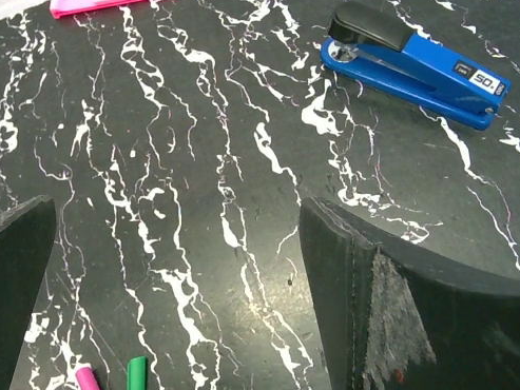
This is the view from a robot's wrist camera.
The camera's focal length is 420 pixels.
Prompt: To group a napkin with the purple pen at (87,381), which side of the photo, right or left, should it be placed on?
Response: Left

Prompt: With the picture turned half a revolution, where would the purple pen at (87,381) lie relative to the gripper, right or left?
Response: Right

